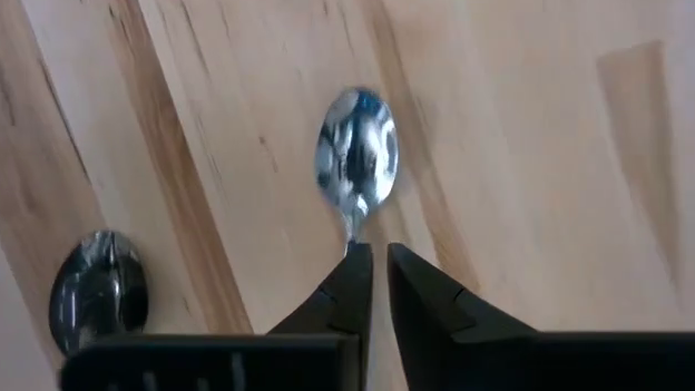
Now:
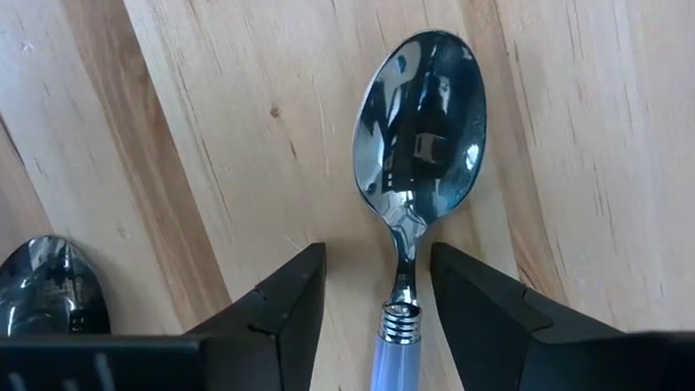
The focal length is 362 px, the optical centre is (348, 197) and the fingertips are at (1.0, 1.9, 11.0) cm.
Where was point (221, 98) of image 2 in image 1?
[226, 132]
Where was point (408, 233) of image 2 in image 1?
[354, 216]
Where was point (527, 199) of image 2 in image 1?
[434, 193]
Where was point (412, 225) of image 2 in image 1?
[356, 212]
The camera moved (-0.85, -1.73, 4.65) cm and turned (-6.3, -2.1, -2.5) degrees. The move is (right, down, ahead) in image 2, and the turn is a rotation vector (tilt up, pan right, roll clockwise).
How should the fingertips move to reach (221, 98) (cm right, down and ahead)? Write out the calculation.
Same point in image 1: (226, 132)
Lens distortion: small
With the camera's turn undone = (226, 132) rotated by (6.3, 2.1, 2.5) degrees = (241, 86)
Parallax in x = 241 - 221 = 20 px
Pixels from centre = 241 - 348 = -107 px
Depth = (focal length · move right - pixels from centre · move ahead) / parallax = (362 · (-0.85) - (-107) · 4.65) / 20 = (-307.7 - (-497.55)) / 20 = 189.85 / 20 = 9.5 cm
Right of the camera = (x - centre x) · depth / focal length = (221 - 348) · 9.5 / 362 = -3.3 cm
Down from the camera = (y - centre y) · depth / focal length = (98 - 197) · 9.5 / 362 = -2.6 cm
Offset = (right, down, depth) - fingertips = (-3.3, -2.6, 9.5) - (1.0, 1.9, 11.0) = (-4.3, -4.5, -1.5) cm
If I closed now, would that point be between the fingertips? no
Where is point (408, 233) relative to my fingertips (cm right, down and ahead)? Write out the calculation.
Same point in image 1: (354, 216)
Lens distortion: small
With the camera's turn undone = (354, 216) rotated by (6.3, 2.1, 2.5) degrees = (367, 177)
Parallax in y = 177 - 233 = -56 px
Pixels from centre = 177 - 197 = -20 px
Depth = (focal length · move down - pixels from centre · move ahead) / parallax = (362 · (-1.73) - (-20) · 4.65) / (-56) = (-626.26 - (-93)) / (-56) = -533.26 / (-56) = 9.5 cm
Right of the camera = (x - centre x) · depth / focal length = (408 - 348) · 9.5 / 362 = 1.6 cm
Down from the camera = (y - centre y) · depth / focal length = (233 - 197) · 9.5 / 362 = 0.9 cm
Offset = (right, down, depth) - fingertips = (1.6, 0.9, 9.5) - (1.0, 1.9, 11.0) = (0.6, -1.0, -1.5) cm
If I closed now, would that point be between the fingertips? maybe
